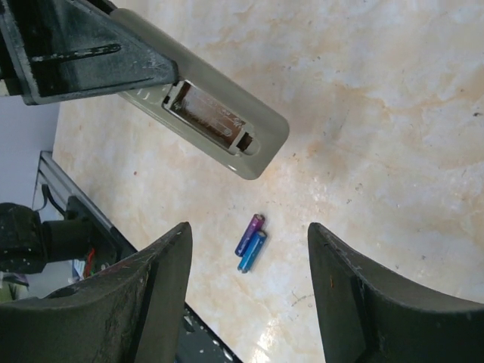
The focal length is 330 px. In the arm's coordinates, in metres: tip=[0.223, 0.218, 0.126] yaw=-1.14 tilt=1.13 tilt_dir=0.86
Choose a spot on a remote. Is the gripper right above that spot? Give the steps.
Remote: at (240, 121)
Going straight down, the gripper lands at: (356, 223)
Error right in the picture ~ -0.037 m
Error up in the picture ~ 0.064 m
Picture right, in the arm's axes = (cos(yaw), sin(yaw)) = (cos(-1.14), sin(-1.14)) = (0.418, -0.909)
Picture up, in the arm's axes = (-sin(yaw), cos(yaw)) = (0.909, 0.418)
Move = error right * picture right + error up * picture up = -0.037 * (0.418, -0.909) + 0.064 * (0.909, 0.418) = (0.043, 0.060) m
Target = tip + move = (0.223, 0.218) + (0.043, 0.060) = (0.266, 0.278) m
Length of the move = sqrt(0.043**2 + 0.060**2) = 0.074 m
Lined up (within 0.02 m)? 0.074 >= 0.02, so no
